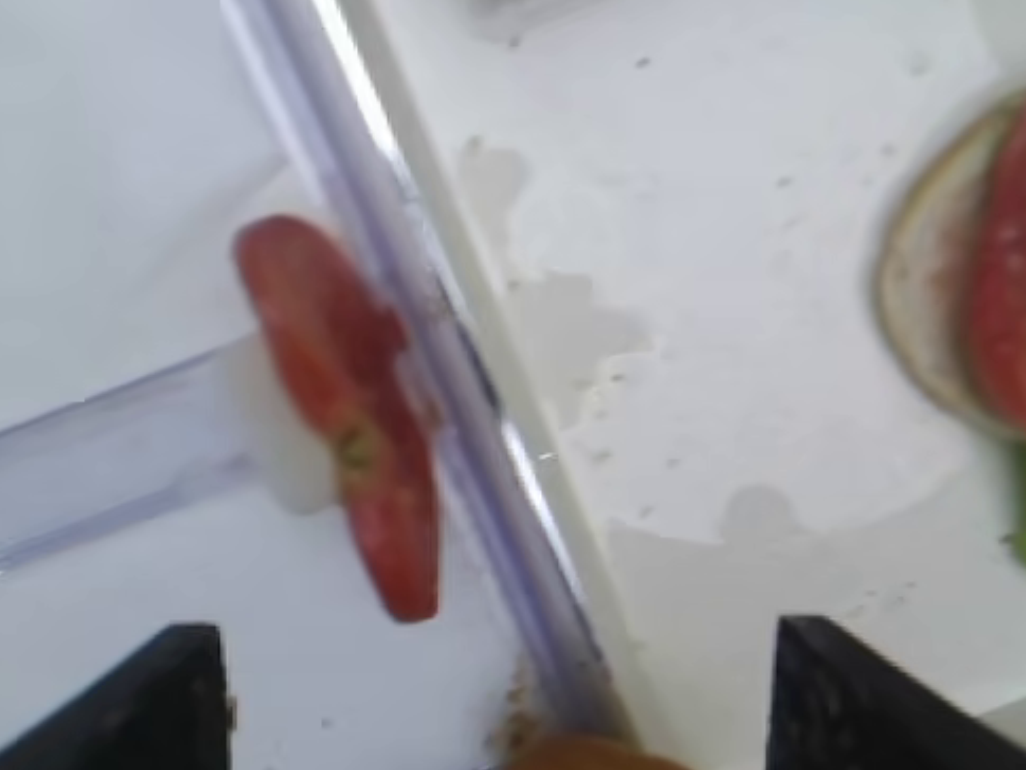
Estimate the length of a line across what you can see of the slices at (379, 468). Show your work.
Actual span ≈ 9.1 cm
Edges: (290, 216), (432, 617)
Apparent span = √((432 − 290)² + (617 − 216)²) = 425 px
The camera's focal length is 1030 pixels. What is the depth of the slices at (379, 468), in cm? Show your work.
Distance = focal length × actual span ÷ apparent span = 1030 × 9.1 ÷ 425 = 22.1 cm
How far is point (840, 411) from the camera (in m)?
0.269
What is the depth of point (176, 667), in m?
0.104
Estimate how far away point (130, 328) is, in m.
0.259
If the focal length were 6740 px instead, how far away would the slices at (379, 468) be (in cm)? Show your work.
Distance = focal length × actual span ÷ apparent span = 6740 × 9.1 ÷ 425 = 144.3 cm
